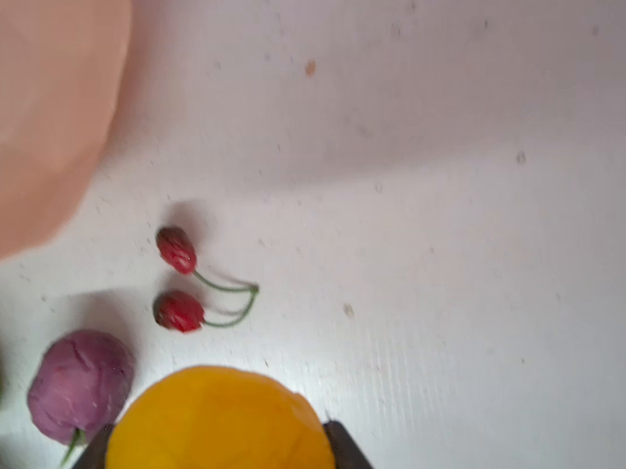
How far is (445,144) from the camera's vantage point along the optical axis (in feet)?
0.802

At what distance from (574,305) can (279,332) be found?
6.49 inches

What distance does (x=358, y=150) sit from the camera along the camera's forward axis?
0.240 meters

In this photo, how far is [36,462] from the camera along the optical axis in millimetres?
233

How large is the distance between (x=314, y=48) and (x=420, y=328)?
16.7 centimetres

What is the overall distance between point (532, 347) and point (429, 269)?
0.070 metres

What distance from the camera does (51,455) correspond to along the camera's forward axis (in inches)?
9.18

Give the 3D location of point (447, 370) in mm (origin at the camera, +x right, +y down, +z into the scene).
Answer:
(74, 74, 254)

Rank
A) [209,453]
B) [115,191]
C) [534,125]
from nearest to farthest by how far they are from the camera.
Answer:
[209,453]
[115,191]
[534,125]

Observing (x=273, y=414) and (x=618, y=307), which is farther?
(x=618, y=307)

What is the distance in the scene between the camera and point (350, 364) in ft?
0.814

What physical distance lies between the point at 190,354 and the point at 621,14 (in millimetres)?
300

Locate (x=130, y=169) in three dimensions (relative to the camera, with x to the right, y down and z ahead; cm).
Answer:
(-11.4, -3.8, 22.5)

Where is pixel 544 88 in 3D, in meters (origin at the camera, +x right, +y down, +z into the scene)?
(0.123, -0.076, 0.248)

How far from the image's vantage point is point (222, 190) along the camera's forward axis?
23.2 centimetres

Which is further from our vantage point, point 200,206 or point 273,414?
point 200,206

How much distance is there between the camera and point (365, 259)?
0.802 ft

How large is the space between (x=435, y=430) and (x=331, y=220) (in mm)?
131

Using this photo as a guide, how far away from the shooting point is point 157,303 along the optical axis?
214 millimetres

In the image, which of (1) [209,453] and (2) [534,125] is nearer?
(1) [209,453]

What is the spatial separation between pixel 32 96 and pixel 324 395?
0.252 metres

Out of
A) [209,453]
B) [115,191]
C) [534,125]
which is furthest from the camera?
[534,125]

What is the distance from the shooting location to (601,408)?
0.865 ft
